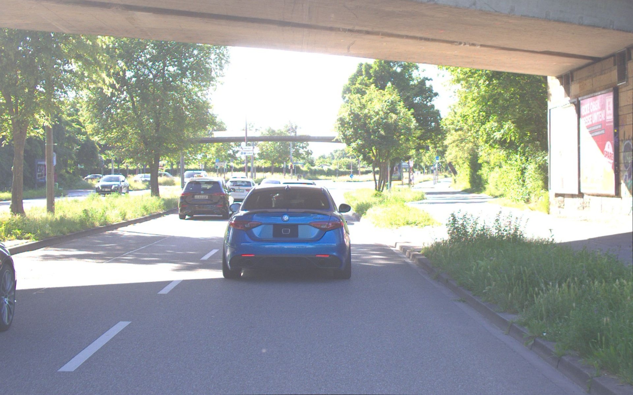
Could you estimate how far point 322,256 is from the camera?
15.3 meters

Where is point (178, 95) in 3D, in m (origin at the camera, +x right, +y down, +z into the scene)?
(-6.28, -4.49, 52.23)

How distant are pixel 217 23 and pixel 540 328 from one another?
46.2 ft

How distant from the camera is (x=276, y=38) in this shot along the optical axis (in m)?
25.2

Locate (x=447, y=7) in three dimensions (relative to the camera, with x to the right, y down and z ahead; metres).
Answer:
(2.44, -3.39, 20.72)

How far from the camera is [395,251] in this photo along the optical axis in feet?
76.1

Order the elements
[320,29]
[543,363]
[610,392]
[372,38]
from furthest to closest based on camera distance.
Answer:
[372,38] → [320,29] → [543,363] → [610,392]

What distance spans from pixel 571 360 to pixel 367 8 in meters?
13.1

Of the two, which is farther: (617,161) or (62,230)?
(617,161)

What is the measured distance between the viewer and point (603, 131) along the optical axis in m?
30.5

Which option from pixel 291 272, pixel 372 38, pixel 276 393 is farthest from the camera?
pixel 372 38

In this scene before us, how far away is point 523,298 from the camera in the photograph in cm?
1180

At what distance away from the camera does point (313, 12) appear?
69.5 ft

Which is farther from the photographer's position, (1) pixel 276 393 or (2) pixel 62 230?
(2) pixel 62 230

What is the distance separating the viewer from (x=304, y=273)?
15.7 meters

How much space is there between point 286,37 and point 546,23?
5.65 metres

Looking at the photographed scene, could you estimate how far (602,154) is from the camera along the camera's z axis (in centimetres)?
3090

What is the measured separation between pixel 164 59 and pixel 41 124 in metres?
18.8

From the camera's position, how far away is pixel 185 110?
53.4m

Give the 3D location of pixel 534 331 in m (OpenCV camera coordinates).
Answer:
(2.02, 1.26, 10.37)

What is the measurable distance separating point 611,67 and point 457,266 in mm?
15073

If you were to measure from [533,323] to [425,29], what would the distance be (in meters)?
14.2
